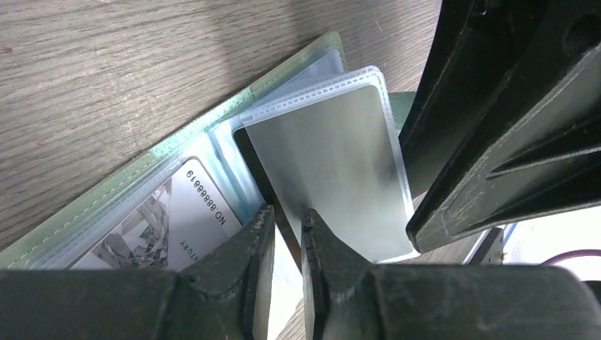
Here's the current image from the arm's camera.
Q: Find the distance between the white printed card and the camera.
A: around 118 millimeters
